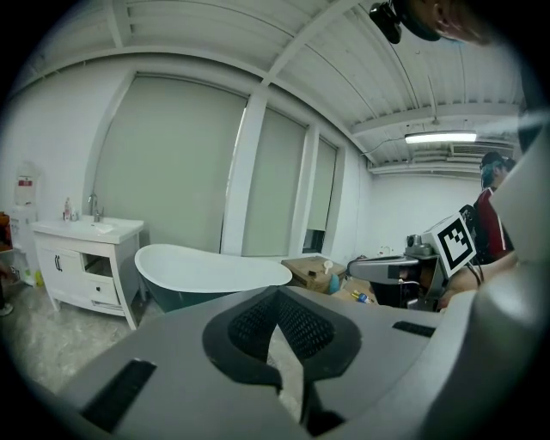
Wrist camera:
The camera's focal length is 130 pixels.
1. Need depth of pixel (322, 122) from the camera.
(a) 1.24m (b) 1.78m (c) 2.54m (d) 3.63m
b
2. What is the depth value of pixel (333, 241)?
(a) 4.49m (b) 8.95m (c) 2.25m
c
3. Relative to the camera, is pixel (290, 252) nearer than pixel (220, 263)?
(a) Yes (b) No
b
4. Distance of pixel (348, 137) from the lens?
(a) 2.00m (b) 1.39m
a
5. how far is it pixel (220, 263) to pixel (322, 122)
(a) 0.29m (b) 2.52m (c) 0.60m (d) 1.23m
b
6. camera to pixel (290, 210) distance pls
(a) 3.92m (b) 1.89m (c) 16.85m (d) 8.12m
b
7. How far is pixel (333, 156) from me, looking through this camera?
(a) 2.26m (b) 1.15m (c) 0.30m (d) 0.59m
a
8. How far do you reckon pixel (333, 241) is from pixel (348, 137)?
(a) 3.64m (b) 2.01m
b
